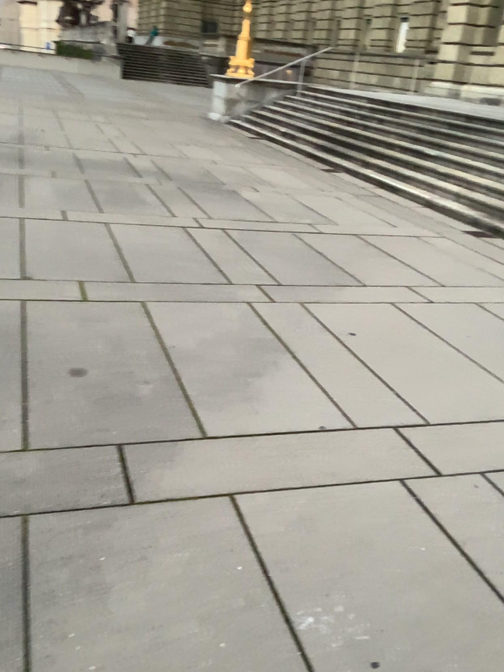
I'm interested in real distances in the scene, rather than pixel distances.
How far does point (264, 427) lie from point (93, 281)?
2.05m

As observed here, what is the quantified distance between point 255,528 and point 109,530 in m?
0.51

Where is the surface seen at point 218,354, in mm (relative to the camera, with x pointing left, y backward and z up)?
(186, -3603, -104)

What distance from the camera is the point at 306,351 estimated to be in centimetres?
381

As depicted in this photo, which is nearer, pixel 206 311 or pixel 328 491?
pixel 328 491

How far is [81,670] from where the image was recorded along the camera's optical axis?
1655 millimetres

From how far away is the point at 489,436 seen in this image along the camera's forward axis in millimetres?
3130

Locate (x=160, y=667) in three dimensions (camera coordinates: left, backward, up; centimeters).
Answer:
(24, -169, -88)

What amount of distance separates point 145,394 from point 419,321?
7.42 ft

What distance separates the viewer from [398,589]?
209cm

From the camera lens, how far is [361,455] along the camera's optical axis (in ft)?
9.30

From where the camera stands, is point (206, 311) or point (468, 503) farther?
point (206, 311)

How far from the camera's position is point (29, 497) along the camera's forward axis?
2.26 meters

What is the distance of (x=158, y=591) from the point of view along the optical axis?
1935mm

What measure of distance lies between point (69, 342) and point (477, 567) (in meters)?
2.32

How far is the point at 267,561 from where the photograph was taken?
83.7 inches

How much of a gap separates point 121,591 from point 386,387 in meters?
1.99

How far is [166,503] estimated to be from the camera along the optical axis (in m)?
2.34

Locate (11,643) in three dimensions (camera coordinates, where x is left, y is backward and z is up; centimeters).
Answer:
(64, -170, -82)

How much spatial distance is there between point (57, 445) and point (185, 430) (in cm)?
55
